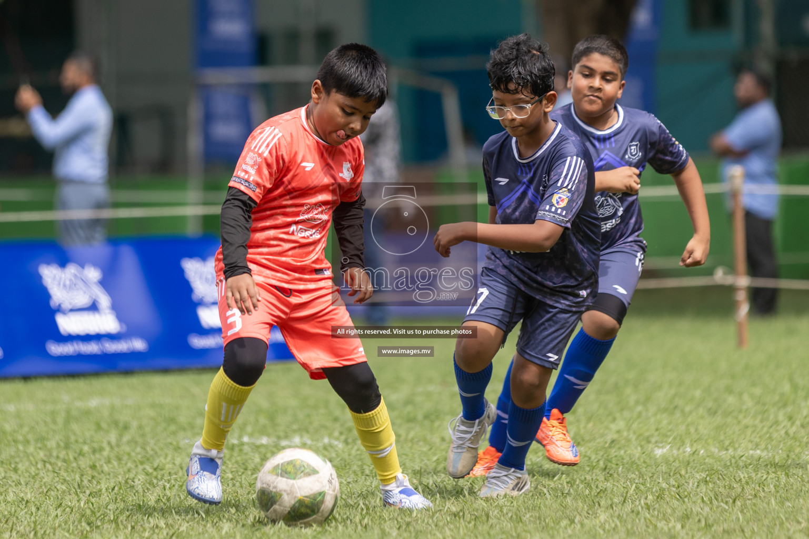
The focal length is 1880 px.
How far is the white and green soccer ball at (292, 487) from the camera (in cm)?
700.4
